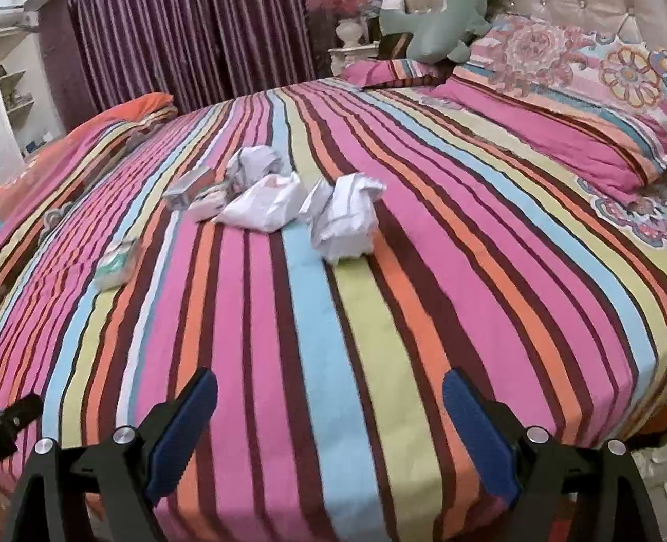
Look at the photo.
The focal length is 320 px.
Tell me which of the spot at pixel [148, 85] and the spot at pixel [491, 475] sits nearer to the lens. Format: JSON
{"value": "spot at pixel [491, 475]"}
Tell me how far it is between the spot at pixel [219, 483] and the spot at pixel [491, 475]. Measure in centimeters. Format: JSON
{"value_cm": 15.8}
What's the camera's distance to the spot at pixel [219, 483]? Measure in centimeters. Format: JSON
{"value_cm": 14.9}
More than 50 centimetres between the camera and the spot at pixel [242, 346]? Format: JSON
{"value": false}
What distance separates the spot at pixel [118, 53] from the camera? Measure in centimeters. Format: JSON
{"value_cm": 183.1}
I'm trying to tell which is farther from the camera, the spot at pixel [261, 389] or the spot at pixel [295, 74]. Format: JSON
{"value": "spot at pixel [295, 74]"}
